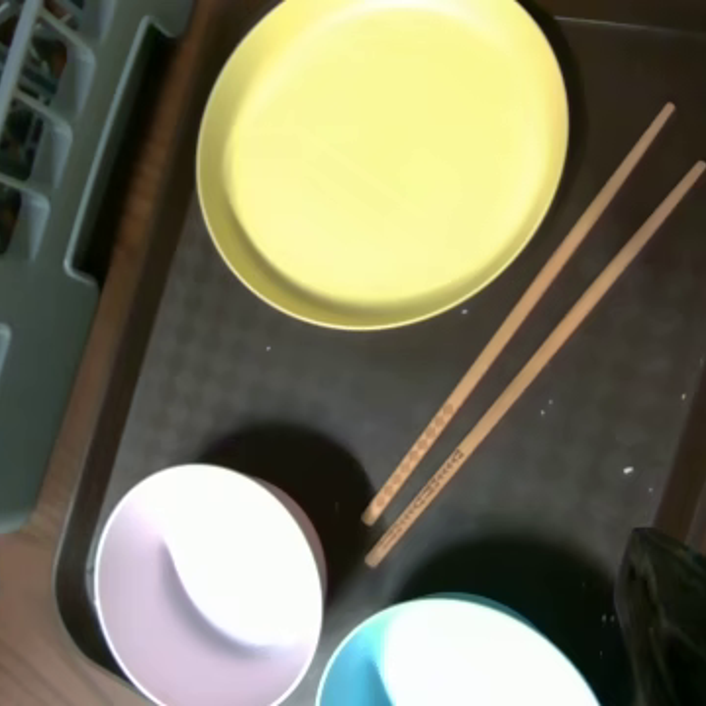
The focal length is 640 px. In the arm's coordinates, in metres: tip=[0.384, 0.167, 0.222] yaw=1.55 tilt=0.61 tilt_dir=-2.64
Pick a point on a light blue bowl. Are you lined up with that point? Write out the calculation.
Light blue bowl: pixel (361, 665)
Spot straight below the gripper: (452, 463)
Gap right in the picture: about -0.039 m
Gap up in the picture: about -0.091 m
Picture right, in the arm's axes = (cos(yaw), sin(yaw)) = (cos(1.55), sin(1.55)) = (0.021, 1.000)
Picture up, in the arm's axes = (-sin(yaw), cos(yaw)) = (-1.000, 0.021)
Move = gap right * picture right + gap up * picture up = -0.039 * (0.021, 1.000) + (-0.091) * (-1.000, 0.021) = (0.090, -0.041) m
Goal = tip + move = (0.384, 0.167) + (0.090, -0.041) = (0.474, 0.126) m
Length of the move = sqrt(0.090^2 + (-0.041)^2) = 0.099 m
Lined up (within 0.02 m)? 0.099 >= 0.02, so no
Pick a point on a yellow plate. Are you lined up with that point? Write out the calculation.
Yellow plate: pixel (383, 144)
Spot straight below the gripper: (452, 463)
Gap right in the picture: about -0.031 m
Gap up in the picture: about 0.162 m
Picture right, in the arm's axes = (cos(yaw), sin(yaw)) = (cos(1.55), sin(1.55)) = (0.021, 1.000)
Picture up, in the arm's axes = (-sin(yaw), cos(yaw)) = (-1.000, 0.021)
Move = gap right * picture right + gap up * picture up = -0.031 * (0.021, 1.000) + 0.162 * (-1.000, 0.021) = (-0.163, -0.028) m
Goal = tip + move = (0.384, 0.167) + (-0.163, -0.028) = (0.221, 0.139) m
Length of the move = sqrt((-0.163)^2 + (-0.028)^2) = 0.165 m
Lined up (within 0.02 m)? 0.165 >= 0.02, so no
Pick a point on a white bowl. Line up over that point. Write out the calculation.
White bowl: pixel (208, 561)
Spot straight below the gripper: (452, 463)
Gap right in the picture: about -0.131 m
Gap up in the picture: about -0.057 m
Picture right, in the arm's axes = (cos(yaw), sin(yaw)) = (cos(1.55), sin(1.55)) = (0.021, 1.000)
Picture up, in the arm's axes = (-sin(yaw), cos(yaw)) = (-1.000, 0.021)
Move = gap right * picture right + gap up * picture up = -0.131 * (0.021, 1.000) + (-0.057) * (-1.000, 0.021) = (0.054, -0.132) m
Goal = tip + move = (0.384, 0.167) + (0.054, -0.132) = (0.438, 0.035) m
Length of the move = sqrt(0.054^2 + (-0.132)^2) = 0.143 m
Lined up already (within 0.02 m)? 0.143 >= 0.02, so no
